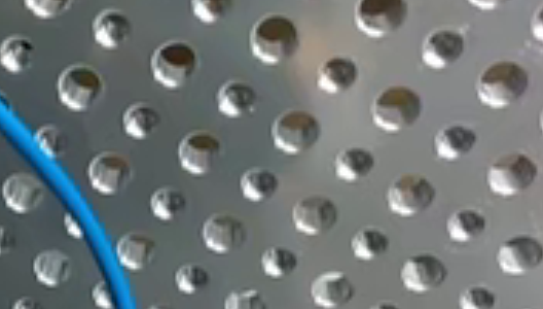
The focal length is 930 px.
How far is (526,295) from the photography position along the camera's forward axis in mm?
215

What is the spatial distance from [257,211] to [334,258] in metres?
0.02

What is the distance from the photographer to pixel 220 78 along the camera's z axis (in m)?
0.19

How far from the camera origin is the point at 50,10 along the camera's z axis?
7.21 inches

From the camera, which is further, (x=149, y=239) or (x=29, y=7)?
(x=149, y=239)

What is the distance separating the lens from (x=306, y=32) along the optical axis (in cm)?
18.6

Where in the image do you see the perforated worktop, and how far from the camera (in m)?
(489, 162), 0.200 m

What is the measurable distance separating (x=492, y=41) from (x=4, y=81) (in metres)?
0.10

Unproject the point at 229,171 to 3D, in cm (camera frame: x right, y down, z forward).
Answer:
(-0.9, 0.4, 19.9)

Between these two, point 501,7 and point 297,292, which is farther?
point 297,292

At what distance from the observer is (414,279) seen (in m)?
0.21

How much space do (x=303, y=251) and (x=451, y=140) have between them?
3.9 centimetres

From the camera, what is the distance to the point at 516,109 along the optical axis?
0.20 meters

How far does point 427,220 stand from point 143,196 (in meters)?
0.06

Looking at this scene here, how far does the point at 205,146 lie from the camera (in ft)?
0.66

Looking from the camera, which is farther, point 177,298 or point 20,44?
point 177,298

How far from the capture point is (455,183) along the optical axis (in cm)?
20.2

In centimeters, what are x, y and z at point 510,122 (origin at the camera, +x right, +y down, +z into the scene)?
(4.7, -0.6, 19.6)

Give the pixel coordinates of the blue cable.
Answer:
(7,122)
